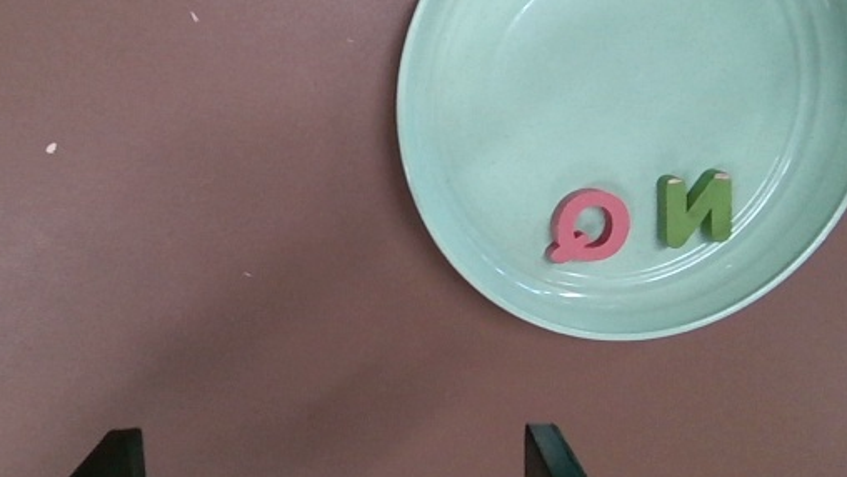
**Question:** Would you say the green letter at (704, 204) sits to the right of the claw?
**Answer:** yes

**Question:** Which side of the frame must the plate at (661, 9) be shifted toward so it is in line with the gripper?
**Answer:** left

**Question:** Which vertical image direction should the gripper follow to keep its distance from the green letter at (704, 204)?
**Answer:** down

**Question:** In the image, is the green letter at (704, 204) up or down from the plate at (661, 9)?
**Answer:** down

